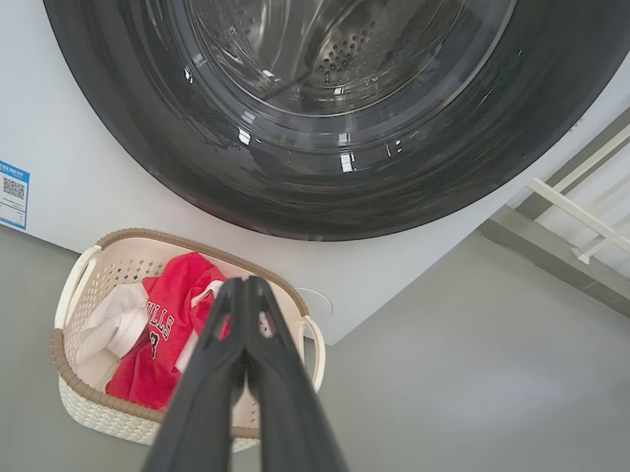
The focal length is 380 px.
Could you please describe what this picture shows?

A dark gripper reaches toward a laundry basket holding red and white clothes, which sits on a grey floor in front of a white washing machine with a large dark-rimmed door.

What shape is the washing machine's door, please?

The washing machine's door is round.

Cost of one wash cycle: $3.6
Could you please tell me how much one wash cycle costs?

One wash cycle costs $3.6.

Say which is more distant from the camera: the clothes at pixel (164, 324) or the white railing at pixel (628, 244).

white railing

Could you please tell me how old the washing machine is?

Sorry, the photo can't tell me.

